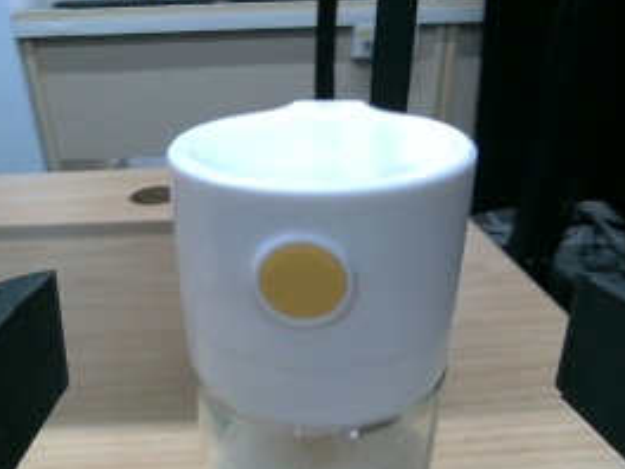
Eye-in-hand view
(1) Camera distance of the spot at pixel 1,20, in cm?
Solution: 131 cm
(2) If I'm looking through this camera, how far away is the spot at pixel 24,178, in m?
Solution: 0.52 m
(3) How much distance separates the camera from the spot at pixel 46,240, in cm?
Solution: 39 cm
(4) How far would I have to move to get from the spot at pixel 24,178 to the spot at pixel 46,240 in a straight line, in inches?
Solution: 7 in
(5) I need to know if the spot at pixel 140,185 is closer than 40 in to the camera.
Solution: yes
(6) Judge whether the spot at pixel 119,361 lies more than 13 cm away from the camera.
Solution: yes
